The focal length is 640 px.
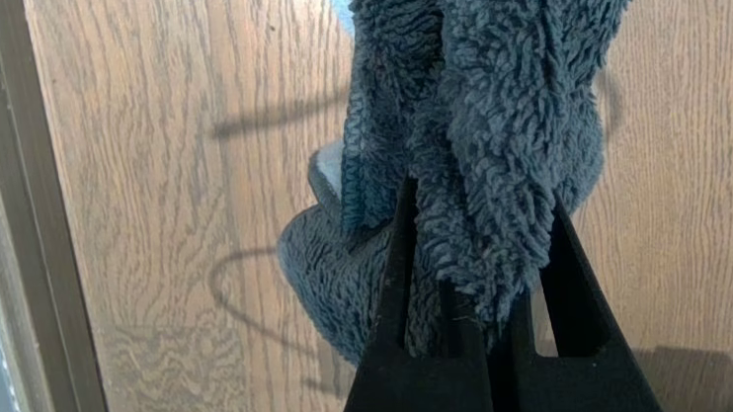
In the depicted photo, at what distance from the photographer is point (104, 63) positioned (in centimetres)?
42.7

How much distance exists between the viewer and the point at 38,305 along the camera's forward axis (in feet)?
1.50

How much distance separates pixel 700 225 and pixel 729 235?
23 millimetres

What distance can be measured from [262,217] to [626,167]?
255mm

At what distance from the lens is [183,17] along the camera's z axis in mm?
410

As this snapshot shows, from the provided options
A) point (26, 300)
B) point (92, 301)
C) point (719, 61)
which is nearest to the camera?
point (719, 61)

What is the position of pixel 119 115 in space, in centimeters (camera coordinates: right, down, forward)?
(-16.3, -6.0, 44.1)

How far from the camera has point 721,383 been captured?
48.9 centimetres

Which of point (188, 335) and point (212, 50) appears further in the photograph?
point (188, 335)

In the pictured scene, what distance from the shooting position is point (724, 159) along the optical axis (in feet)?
1.36

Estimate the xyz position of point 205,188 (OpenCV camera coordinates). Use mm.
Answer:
(-110, -12, 458)

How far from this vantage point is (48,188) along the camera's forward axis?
1.498 ft

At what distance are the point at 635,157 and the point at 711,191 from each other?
0.06m

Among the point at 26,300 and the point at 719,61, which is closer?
the point at 719,61

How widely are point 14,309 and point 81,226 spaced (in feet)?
0.23

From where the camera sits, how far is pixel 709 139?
411 millimetres

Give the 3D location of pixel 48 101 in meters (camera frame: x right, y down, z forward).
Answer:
(-0.208, -0.069, 0.441)

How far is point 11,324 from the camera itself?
1.447 feet

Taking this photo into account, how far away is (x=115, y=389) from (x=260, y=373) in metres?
0.12

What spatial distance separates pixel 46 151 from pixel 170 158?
0.08 meters

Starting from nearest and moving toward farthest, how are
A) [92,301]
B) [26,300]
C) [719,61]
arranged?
[719,61] < [26,300] < [92,301]

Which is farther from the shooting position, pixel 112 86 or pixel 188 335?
pixel 188 335

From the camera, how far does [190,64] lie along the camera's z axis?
1.386ft
